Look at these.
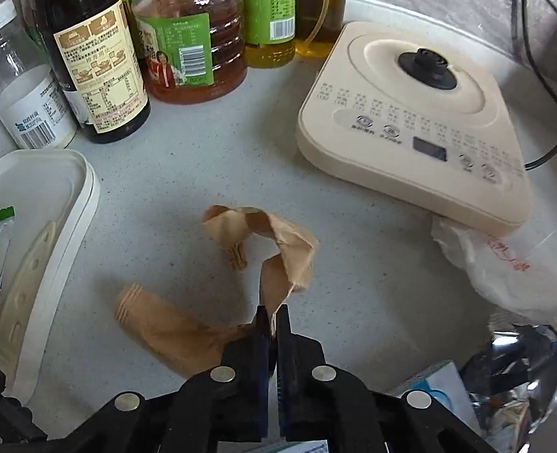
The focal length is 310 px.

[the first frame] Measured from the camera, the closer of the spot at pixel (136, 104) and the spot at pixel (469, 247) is the spot at pixel (469, 247).
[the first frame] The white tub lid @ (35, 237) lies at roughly 142 mm from the camera.
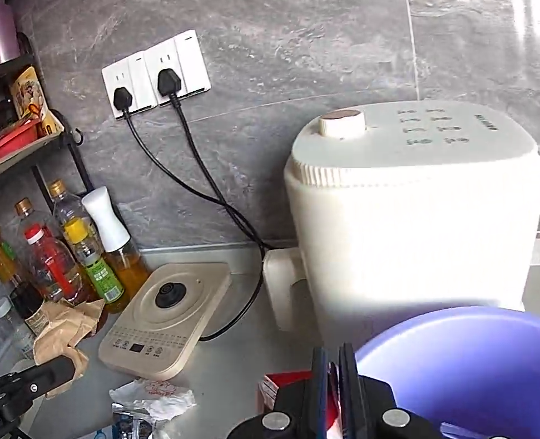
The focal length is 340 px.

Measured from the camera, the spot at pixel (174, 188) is 542 mm away.
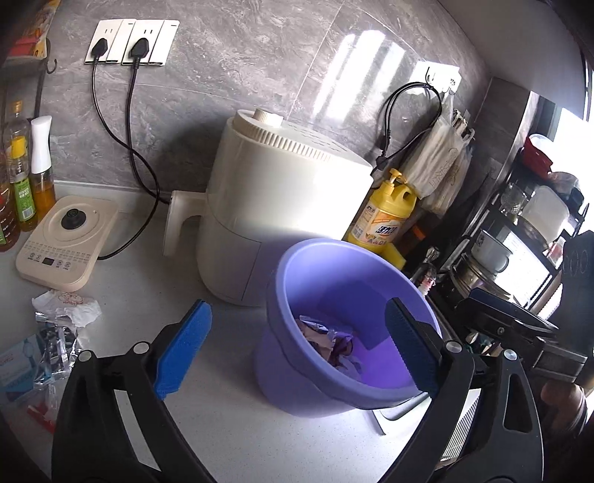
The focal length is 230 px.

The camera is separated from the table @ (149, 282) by 298 mm.
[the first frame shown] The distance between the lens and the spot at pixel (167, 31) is 165 mm.
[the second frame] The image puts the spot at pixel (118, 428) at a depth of 320 mm.
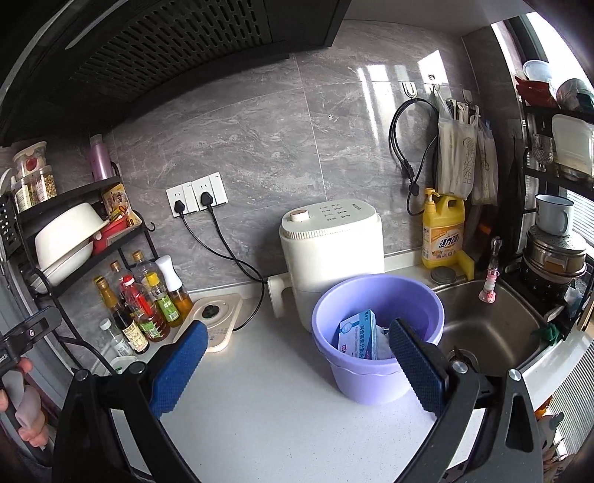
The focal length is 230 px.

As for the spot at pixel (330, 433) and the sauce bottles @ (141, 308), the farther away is the sauce bottles @ (141, 308).
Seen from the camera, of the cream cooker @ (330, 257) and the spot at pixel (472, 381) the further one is the cream cooker @ (330, 257).
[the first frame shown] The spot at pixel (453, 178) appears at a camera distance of 161 mm.
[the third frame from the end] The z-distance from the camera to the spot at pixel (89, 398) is 411 mm.
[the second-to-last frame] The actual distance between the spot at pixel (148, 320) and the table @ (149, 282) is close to 69 mm.
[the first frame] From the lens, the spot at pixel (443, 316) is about 148 mm away.
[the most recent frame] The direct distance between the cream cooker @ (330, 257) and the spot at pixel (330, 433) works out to 309 mm.
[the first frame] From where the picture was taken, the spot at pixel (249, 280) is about 155 mm away.
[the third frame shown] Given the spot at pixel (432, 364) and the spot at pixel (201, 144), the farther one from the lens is the spot at pixel (201, 144).
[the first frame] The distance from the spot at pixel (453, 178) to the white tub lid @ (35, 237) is 254 mm.
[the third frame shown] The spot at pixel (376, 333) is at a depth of 287 mm.
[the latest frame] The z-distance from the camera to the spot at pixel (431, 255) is 585 mm.
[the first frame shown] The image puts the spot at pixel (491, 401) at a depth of 99 mm.
